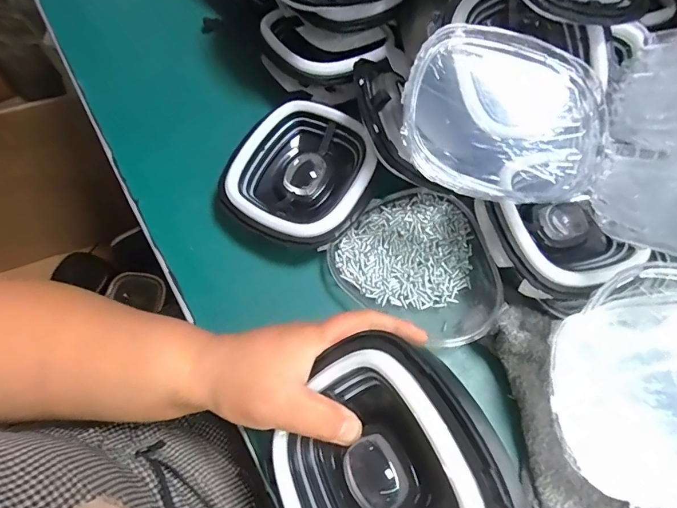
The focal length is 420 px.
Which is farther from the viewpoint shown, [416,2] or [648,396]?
[416,2]

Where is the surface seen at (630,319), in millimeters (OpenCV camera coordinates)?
(212, 47, 306)

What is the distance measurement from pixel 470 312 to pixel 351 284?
0.105 metres

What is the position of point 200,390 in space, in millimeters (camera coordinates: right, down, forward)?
(-88, 87, 270)

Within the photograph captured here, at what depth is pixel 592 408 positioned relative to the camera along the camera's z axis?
0.304 m

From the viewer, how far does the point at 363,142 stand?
37.1 centimetres

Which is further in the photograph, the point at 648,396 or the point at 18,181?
the point at 18,181

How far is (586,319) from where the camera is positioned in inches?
12.00

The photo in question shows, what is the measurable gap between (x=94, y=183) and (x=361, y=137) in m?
0.852

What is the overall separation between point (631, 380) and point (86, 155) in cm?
101.8

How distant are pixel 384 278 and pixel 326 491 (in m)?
0.173

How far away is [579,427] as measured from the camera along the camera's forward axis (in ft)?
0.986

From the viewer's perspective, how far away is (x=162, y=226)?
0.926 m

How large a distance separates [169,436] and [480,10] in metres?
0.456

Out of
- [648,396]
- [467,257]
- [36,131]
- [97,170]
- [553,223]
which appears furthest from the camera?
[97,170]

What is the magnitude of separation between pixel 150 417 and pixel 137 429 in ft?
0.274

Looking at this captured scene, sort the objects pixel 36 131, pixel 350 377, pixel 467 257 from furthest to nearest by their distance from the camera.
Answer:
pixel 36 131 → pixel 467 257 → pixel 350 377

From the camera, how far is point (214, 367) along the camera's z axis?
27.1 cm

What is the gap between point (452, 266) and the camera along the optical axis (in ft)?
1.238

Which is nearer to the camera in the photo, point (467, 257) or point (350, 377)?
point (350, 377)

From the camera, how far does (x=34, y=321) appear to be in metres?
0.298

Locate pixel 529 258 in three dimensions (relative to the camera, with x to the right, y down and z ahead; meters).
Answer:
(0.142, 0.003, 0.315)

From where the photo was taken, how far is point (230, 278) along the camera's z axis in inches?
39.75
